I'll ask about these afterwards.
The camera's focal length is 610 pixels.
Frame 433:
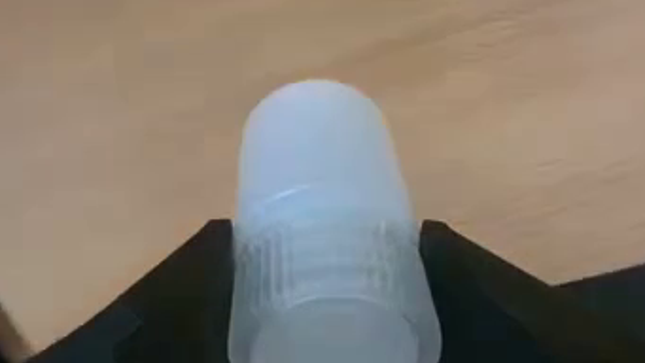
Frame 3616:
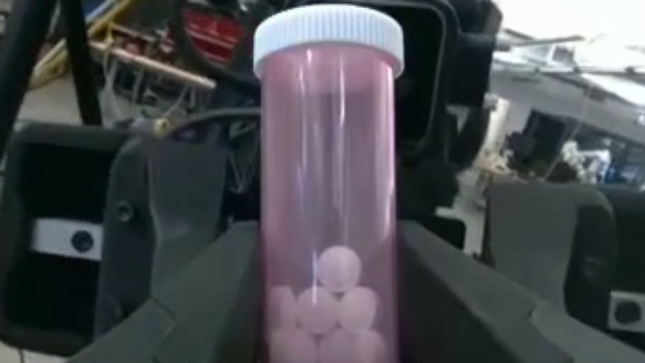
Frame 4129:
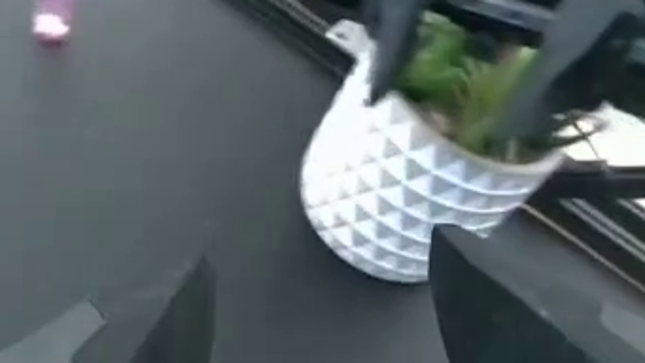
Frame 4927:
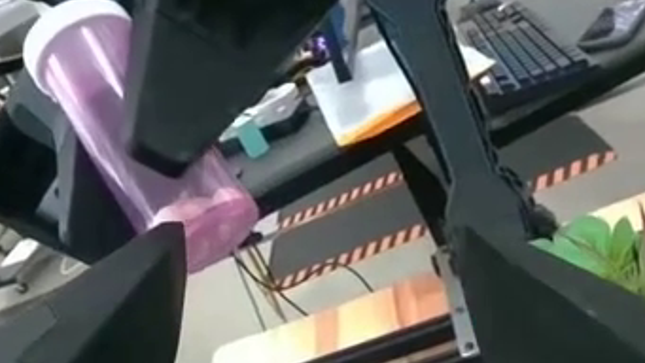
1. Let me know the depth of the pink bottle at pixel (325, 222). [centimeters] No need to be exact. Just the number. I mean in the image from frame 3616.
9
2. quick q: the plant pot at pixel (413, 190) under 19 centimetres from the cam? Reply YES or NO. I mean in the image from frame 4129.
NO
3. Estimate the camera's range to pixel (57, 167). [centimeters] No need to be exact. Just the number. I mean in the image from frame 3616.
15
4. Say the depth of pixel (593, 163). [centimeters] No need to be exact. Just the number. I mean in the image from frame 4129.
49
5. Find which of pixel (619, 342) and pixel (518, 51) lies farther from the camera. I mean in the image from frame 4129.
pixel (518, 51)
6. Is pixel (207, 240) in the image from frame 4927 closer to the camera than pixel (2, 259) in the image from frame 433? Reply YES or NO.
YES
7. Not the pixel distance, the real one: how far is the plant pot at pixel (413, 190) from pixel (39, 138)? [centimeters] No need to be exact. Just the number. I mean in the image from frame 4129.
23
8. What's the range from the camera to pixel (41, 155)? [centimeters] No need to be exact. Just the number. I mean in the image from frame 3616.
15
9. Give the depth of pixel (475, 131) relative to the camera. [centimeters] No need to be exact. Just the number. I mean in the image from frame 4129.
33
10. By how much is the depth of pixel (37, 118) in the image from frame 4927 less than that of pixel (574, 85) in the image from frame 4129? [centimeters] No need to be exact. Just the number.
9
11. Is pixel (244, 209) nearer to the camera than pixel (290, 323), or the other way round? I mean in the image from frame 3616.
pixel (290, 323)
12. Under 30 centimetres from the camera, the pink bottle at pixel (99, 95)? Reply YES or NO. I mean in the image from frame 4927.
YES
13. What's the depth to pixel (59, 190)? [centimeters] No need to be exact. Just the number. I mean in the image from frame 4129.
35
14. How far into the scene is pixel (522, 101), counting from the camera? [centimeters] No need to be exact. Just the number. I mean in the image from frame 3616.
480
